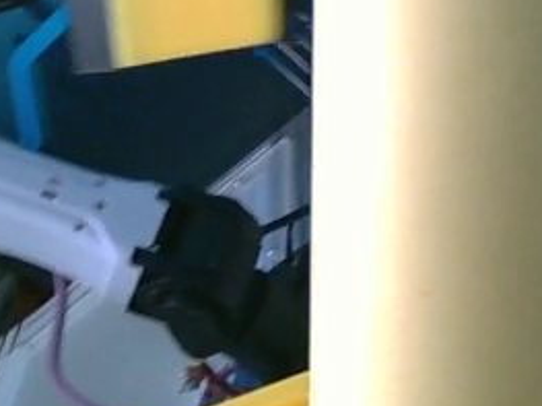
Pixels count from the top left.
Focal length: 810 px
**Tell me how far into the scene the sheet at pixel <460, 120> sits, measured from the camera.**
5.0cm

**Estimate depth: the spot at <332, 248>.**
5.6cm

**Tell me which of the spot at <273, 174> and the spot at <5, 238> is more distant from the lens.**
The spot at <273, 174>

